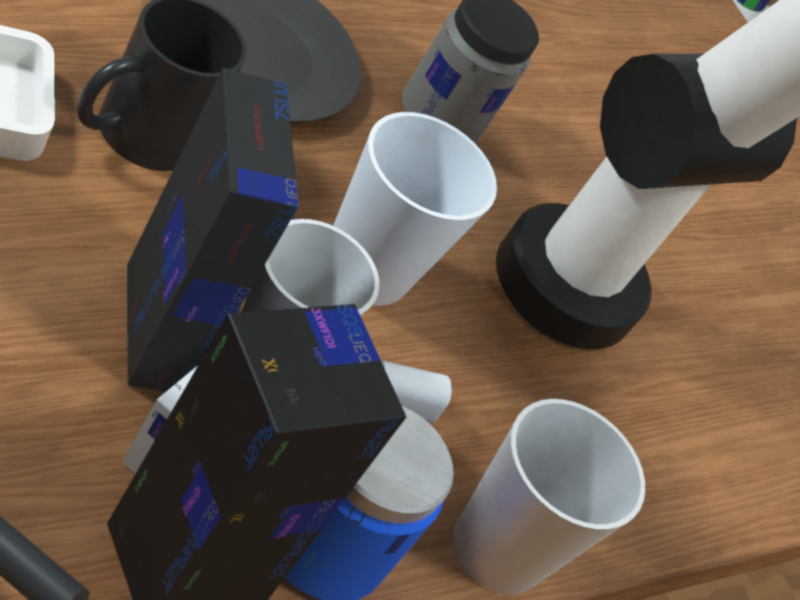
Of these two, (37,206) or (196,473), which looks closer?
(196,473)

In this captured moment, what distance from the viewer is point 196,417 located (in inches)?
31.21

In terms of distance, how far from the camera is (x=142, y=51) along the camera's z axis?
102.0 centimetres

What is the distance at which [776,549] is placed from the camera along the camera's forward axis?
111.0 centimetres

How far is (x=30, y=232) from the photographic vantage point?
3.277ft

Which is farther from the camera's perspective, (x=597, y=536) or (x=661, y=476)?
(x=661, y=476)

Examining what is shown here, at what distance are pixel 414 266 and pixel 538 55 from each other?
369mm

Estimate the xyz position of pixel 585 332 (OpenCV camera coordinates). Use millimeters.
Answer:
(130, 23, 1130)

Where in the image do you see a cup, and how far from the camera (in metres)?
(568, 476), 0.989 metres

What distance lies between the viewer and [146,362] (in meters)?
0.942

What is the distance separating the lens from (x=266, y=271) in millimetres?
953

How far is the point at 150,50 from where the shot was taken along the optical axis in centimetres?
101.3

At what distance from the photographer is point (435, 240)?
102.7 cm

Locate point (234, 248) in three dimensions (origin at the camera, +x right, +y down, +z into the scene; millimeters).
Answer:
(-89, -28, 871)

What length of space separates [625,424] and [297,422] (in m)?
0.437

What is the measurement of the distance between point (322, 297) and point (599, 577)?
0.250 metres

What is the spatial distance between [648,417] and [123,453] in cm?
39.4

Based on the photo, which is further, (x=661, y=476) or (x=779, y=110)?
(x=661, y=476)
